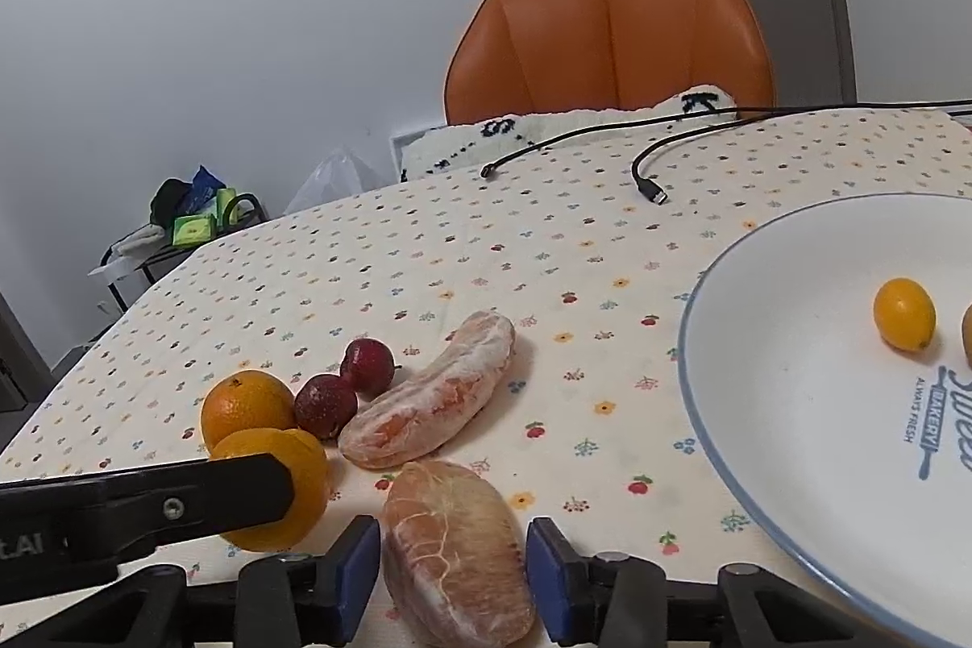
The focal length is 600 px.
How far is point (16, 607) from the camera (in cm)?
21.4
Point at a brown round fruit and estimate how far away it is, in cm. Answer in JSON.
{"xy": [367, 369], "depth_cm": 24.8}
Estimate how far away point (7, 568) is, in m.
0.080
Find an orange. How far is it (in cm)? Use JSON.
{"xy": [246, 398], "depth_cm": 22.8}
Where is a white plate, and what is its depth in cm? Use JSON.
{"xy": [945, 533], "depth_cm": 11.8}
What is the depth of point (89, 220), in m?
2.012
